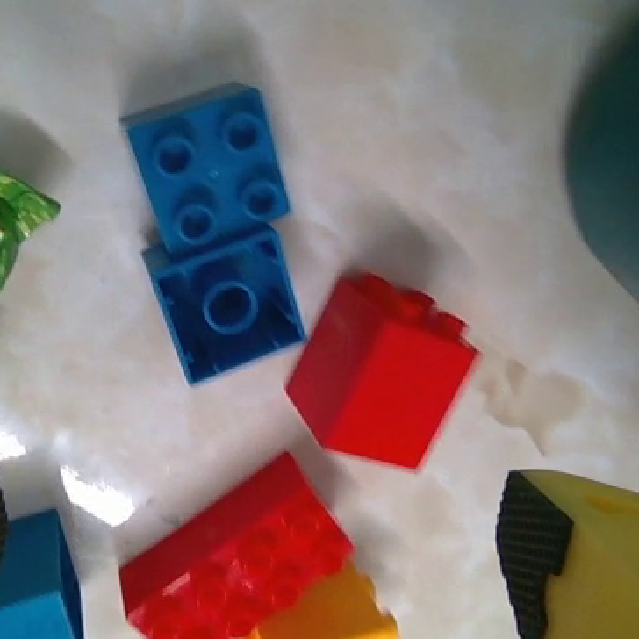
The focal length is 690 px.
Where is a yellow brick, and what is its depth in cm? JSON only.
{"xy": [320, 627], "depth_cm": 20.7}
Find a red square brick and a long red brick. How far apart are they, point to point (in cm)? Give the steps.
Red square brick: at (380, 367), depth ≈ 17.4 cm
Long red brick: at (232, 557), depth ≈ 19.5 cm
Gap in the image plane ≈ 6.9 cm
Depth gap = 19.5 − 17.4 = 2.1 cm
Straight-line distance = √(gap in the image plane² + depth gap²) = √(6.9² + 2.1²) = 7.2 cm
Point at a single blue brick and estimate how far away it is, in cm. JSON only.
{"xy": [39, 594], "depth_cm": 16.8}
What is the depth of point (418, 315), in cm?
17.8
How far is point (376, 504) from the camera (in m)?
0.230
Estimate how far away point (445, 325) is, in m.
0.181
